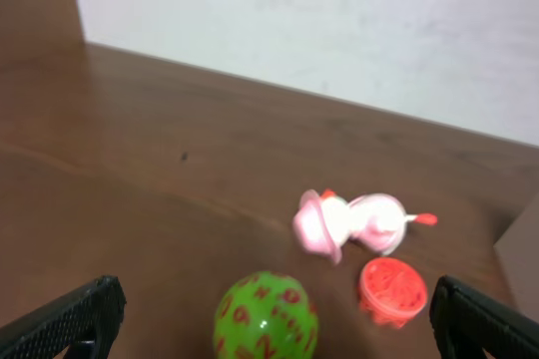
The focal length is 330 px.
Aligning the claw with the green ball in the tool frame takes 0.1 inches left and 3.0 inches down.
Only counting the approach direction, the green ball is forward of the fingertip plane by 2.2 inches.
